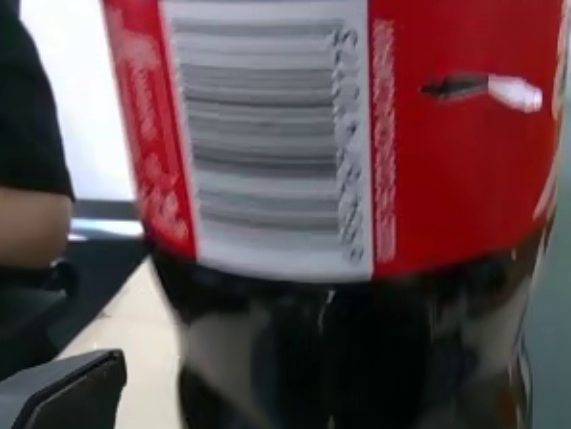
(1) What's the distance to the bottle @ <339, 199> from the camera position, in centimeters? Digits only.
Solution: 9.4
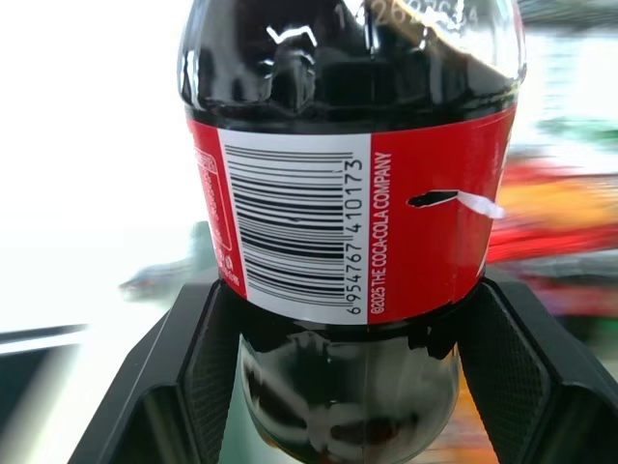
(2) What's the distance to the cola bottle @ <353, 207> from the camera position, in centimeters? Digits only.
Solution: 5.5
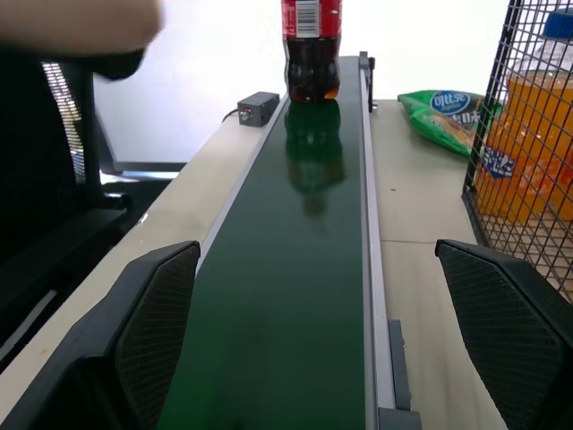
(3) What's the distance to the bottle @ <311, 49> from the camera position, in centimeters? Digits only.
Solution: 35.4
